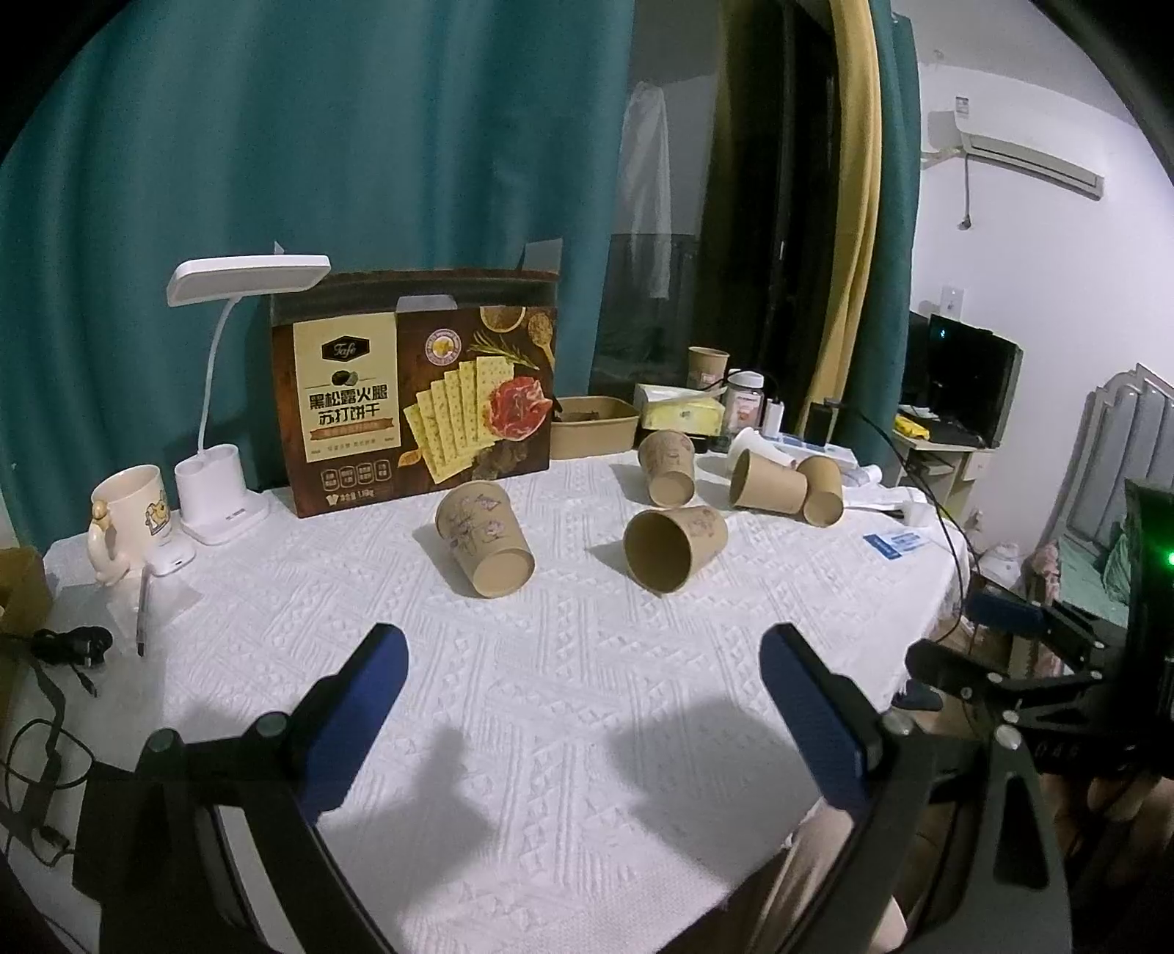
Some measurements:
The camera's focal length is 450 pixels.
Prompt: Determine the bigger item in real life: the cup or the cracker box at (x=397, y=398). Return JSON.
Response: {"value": "cracker box"}

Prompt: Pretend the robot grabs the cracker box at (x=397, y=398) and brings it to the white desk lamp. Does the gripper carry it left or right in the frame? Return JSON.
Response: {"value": "left"}

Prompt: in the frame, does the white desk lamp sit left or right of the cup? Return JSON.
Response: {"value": "left"}

